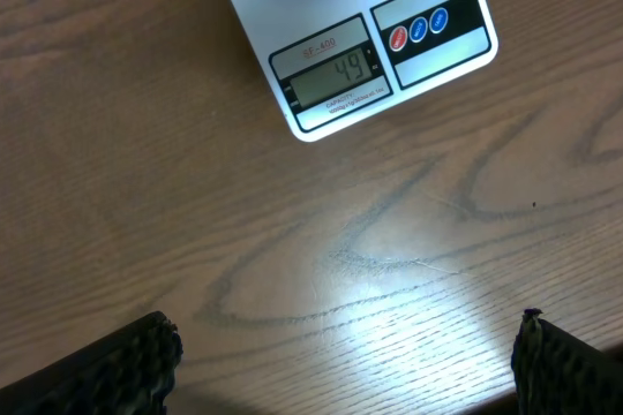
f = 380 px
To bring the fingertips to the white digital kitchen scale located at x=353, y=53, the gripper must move 0.3 centimeters to the right, 5.5 centimeters up and 19.5 centimeters forward.
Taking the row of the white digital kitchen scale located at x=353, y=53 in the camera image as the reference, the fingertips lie below it.
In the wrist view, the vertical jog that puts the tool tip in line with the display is 4.3 centimeters up.
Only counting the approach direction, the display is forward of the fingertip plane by 19.2 centimeters.
